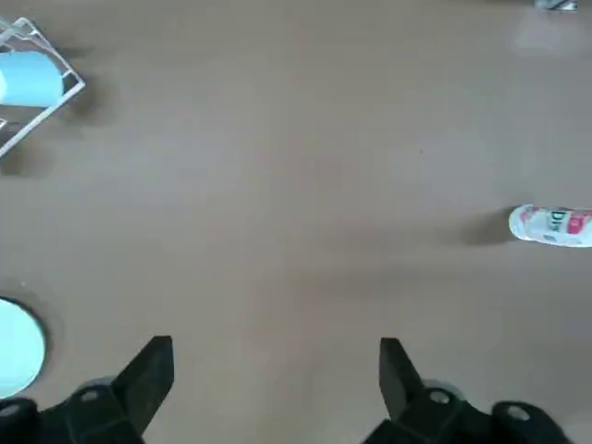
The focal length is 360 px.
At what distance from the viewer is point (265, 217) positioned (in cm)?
65.1

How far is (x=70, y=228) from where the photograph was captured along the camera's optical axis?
24.87 inches

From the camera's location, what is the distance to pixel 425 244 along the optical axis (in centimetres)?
67.4

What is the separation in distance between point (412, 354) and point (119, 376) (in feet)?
2.213

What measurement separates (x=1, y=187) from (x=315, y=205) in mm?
550

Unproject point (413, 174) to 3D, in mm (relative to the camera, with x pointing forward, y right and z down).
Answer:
(660, 214, -97)

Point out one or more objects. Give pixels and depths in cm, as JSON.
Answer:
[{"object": "bottle", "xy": [554, 225], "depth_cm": 57.0}]

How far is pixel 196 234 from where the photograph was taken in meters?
0.646

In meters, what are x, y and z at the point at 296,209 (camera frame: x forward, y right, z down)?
(0.653, -0.002, -0.032)

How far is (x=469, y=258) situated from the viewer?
2.239 feet

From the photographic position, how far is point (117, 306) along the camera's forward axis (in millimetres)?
650

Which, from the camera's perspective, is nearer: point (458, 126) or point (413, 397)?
point (413, 397)

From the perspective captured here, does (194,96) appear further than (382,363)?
Yes

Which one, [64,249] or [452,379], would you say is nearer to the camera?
[64,249]

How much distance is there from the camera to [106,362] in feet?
2.159

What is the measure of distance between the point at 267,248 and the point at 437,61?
45.7 centimetres

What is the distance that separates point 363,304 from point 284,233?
7.97 inches

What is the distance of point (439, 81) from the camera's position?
646mm
